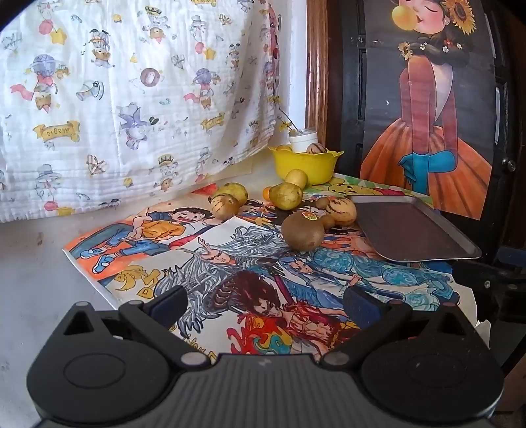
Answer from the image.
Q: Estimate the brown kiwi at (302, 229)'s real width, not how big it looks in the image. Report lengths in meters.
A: approx. 0.057 m
